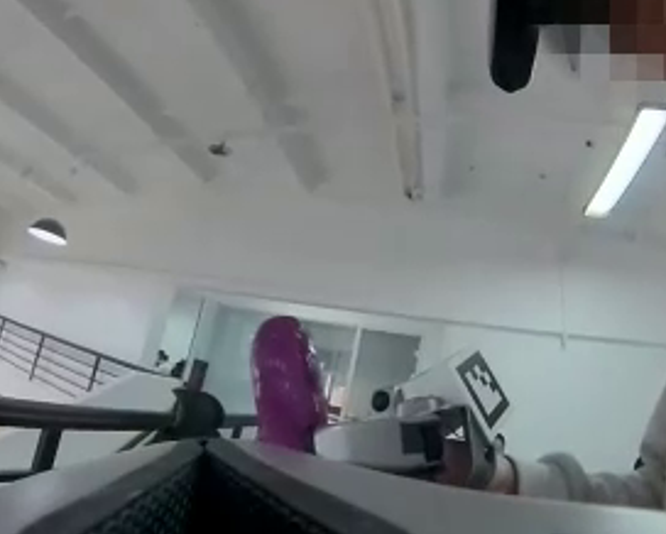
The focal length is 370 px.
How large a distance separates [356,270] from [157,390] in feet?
8.196

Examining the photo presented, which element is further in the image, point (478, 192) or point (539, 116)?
point (478, 192)

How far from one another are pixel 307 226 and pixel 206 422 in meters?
3.352

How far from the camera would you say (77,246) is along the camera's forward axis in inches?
211.31

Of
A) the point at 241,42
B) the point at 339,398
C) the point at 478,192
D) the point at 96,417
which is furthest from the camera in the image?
the point at 339,398

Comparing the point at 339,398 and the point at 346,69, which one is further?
the point at 339,398

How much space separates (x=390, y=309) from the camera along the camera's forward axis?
4.045m

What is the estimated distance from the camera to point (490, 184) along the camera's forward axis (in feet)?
12.679

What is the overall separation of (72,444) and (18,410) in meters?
2.132

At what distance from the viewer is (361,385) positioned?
215.36 inches

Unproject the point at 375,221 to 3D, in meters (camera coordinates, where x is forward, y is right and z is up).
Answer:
(4.323, 0.491, 0.508)

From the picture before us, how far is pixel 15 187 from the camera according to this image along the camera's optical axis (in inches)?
184.61

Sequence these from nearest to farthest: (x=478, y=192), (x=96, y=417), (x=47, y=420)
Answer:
(x=47, y=420) < (x=96, y=417) < (x=478, y=192)

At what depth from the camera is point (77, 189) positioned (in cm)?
509.8

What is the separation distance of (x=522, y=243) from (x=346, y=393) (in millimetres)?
3128

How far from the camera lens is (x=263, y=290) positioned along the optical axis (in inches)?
174.61

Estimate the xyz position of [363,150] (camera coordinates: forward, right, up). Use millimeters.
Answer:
(3866, 347, 1194)

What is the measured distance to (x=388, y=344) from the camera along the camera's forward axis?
5542 millimetres

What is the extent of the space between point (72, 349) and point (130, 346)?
1.193 m

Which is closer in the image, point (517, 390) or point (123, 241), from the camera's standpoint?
point (517, 390)

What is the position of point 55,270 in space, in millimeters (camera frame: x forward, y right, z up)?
(5350, -4887, -87)

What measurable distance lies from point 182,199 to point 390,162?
300.6 centimetres

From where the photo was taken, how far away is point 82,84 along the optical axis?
307.5 centimetres
